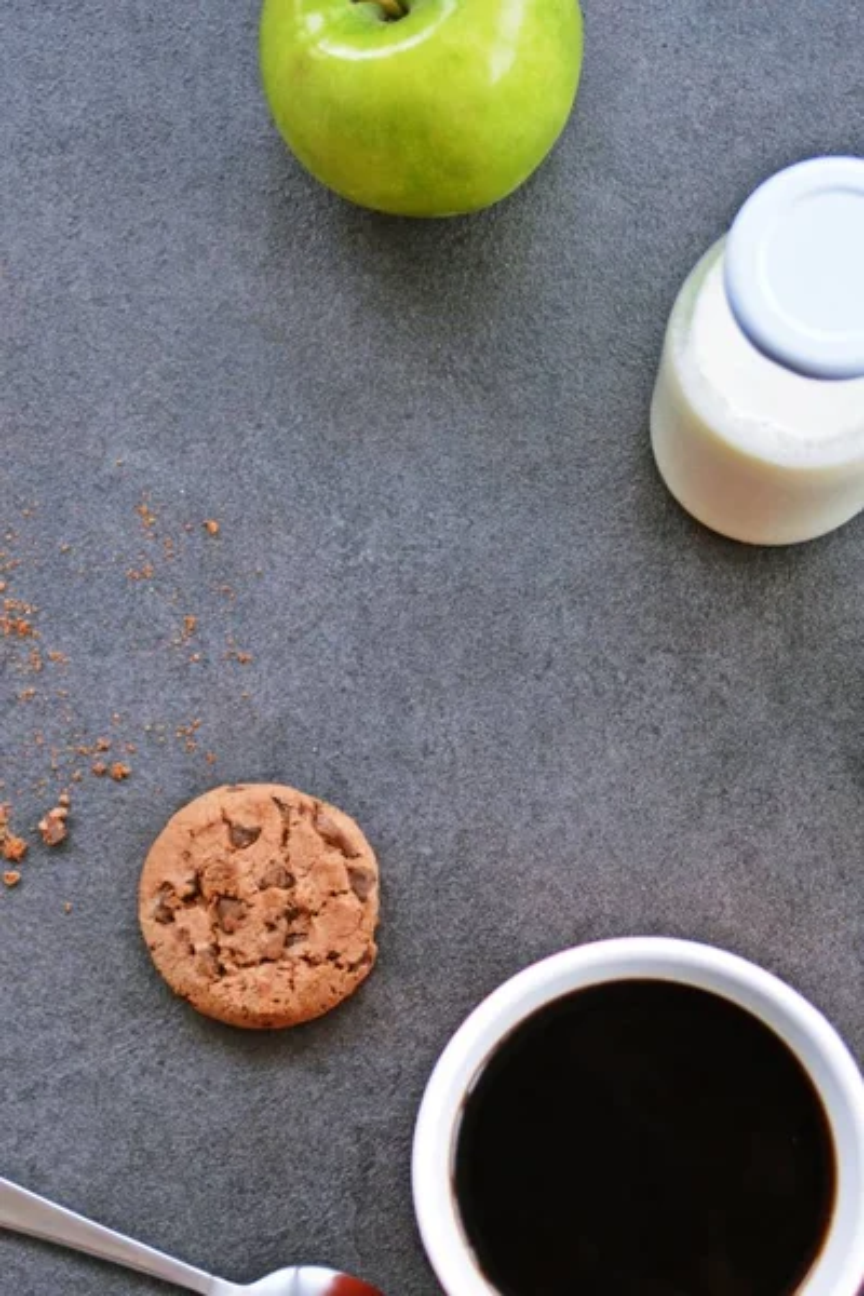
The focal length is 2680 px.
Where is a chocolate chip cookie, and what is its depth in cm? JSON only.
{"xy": [260, 906], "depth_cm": 63.3}
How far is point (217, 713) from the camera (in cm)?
64.9
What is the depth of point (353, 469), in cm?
65.4
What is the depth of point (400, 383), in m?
0.655
